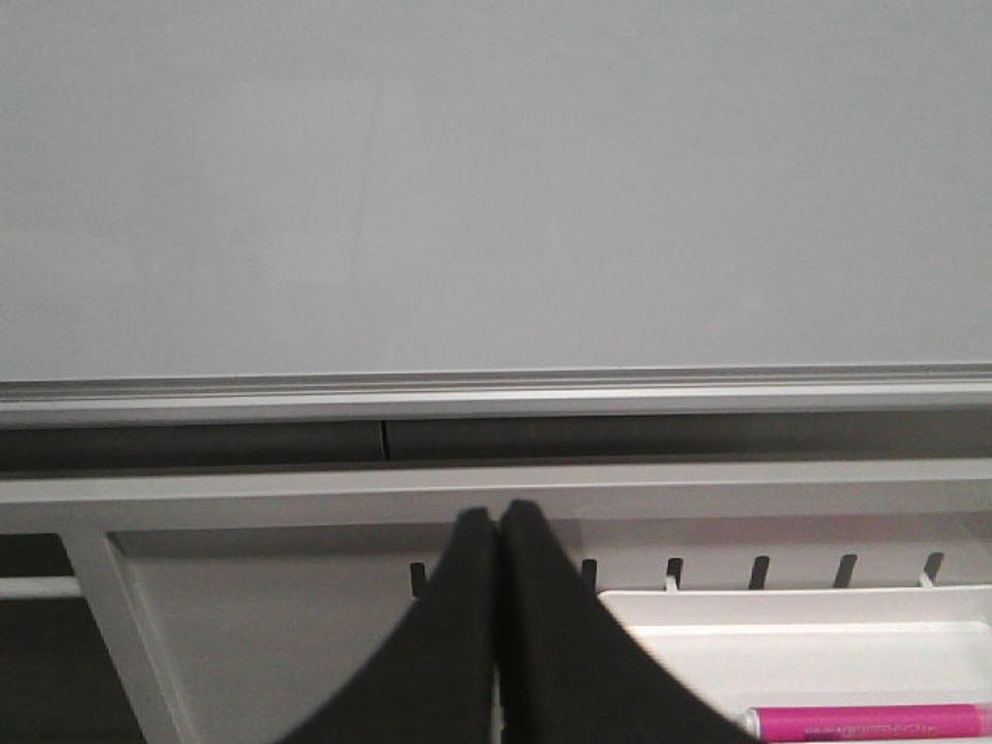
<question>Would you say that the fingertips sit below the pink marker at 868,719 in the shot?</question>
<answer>No.</answer>
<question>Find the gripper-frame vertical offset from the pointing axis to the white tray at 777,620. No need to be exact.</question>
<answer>Move 18 centimeters down.</answer>
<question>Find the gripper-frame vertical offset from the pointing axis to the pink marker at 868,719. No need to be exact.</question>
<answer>Move 19 centimeters down.</answer>
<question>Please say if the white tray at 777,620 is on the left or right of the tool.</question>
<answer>Right.</answer>
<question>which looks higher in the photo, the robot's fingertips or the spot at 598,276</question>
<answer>The spot at 598,276 is higher in the photo.</answer>
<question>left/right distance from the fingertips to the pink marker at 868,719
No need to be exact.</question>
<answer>Close to 16 centimeters right.</answer>
